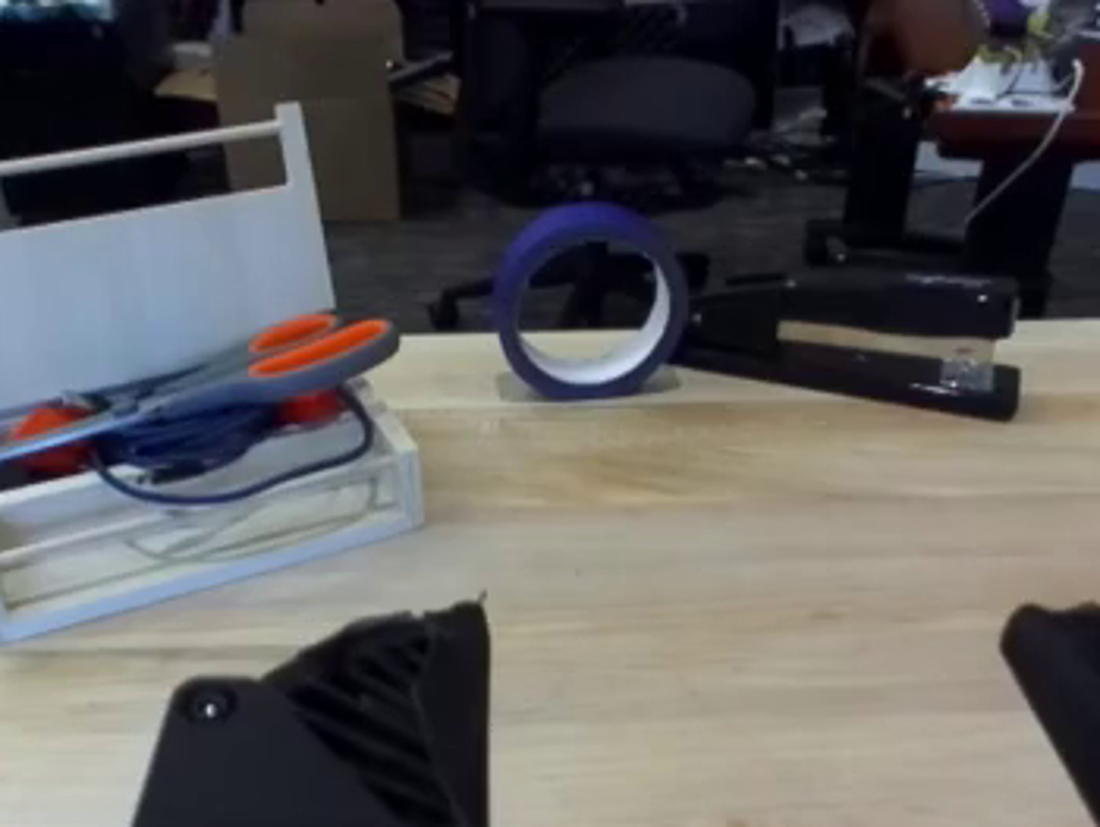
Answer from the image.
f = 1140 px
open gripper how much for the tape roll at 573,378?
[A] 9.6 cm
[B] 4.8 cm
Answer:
A
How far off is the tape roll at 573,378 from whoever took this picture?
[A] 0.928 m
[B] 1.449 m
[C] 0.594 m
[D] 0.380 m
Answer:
C
